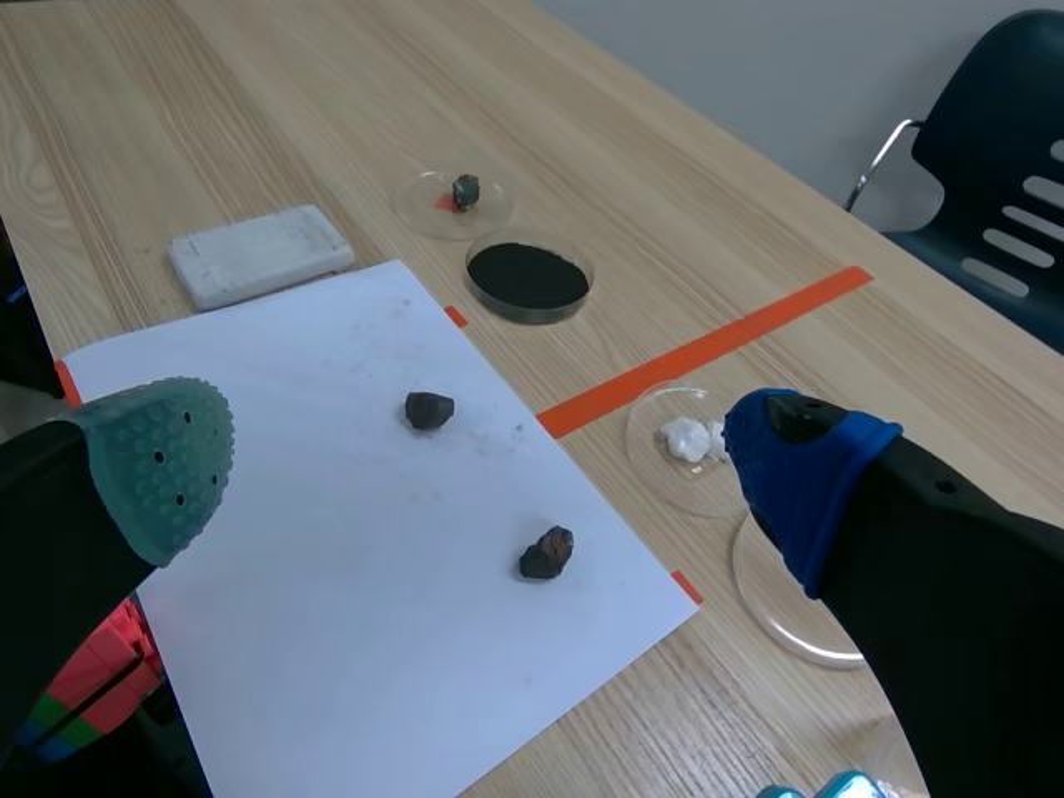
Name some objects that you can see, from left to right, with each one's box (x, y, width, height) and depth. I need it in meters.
- teal plastic object: [63, 377, 171, 190], 0.095 m
- white paper sheet: [66, 263, 629, 535], 0.301 m
- white rectangular block: [168, 204, 186, 107], 0.401 m
- clear petri dish: [392, 171, 122, 70], 0.495 m
- dark rock: [406, 392, 48, 39], 0.347 m
- dark rock: [452, 175, 28, 38], 0.481 m
- clear petri dish: [466, 228, 129, 96], 0.450 m
- dark rock: [519, 525, 55, 54], 0.302 m
- clear petri dish: [627, 382, 121, 135], 0.360 m
- white cotton ball: [658, 417, 54, 47], 0.367 m
- white cotton ball: [708, 421, 22, 41], 0.370 m
- clear petri dish: [732, 515, 134, 155], 0.325 m
- dark blue chair: [845, 10, 219, 342], 0.955 m

